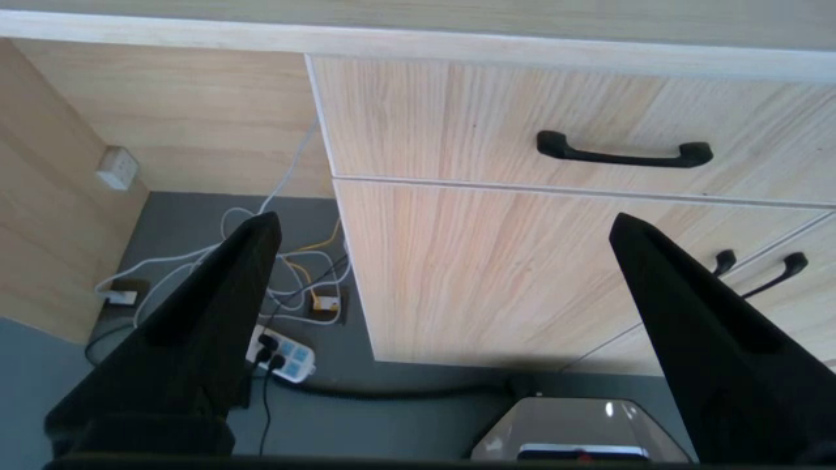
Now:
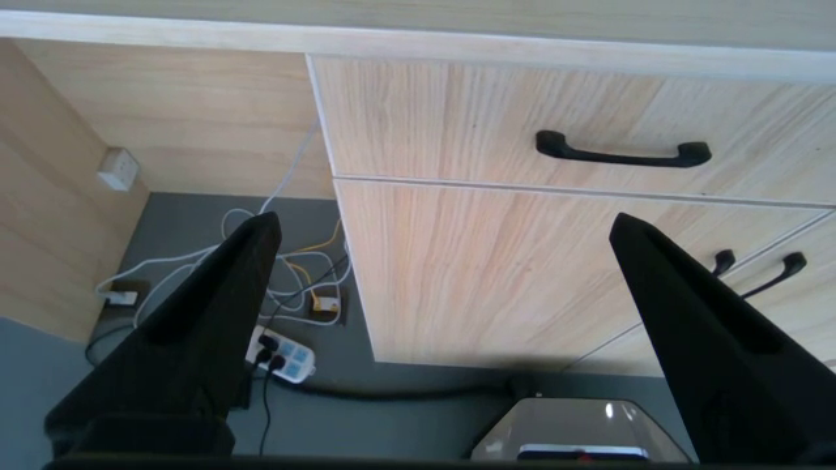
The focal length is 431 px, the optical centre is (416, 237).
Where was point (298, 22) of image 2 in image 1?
[297, 22]
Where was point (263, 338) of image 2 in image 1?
[263, 338]
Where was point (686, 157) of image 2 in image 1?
[687, 157]
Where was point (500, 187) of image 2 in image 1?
[501, 187]
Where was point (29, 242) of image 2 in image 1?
[28, 241]
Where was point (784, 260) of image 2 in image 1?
[785, 260]
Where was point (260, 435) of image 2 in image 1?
[260, 435]
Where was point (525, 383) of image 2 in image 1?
[525, 382]
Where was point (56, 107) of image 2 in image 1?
[55, 106]
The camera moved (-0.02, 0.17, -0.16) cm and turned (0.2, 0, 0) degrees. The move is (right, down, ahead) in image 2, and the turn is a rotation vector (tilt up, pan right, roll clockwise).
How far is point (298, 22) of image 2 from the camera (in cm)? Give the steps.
Same point in image 1: (297, 22)
Lens distortion: small
With the camera's turn undone = (297, 22) rotated by (-0.2, 0, 0) degrees = (297, 24)
Disparity in y = 24 - 22 = 2 px, too small to triangulate
Estimated depth ≈ 22.9 cm
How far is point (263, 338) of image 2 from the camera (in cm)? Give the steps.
Same point in image 1: (263, 338)
Lens distortion: small
With the camera's turn undone = (263, 338) rotated by (-0.2, 0, 0) degrees = (263, 340)
Disparity in y = 340 - 338 = 2 px, too small to triangulate
Estimated depth ≈ 89.7 cm
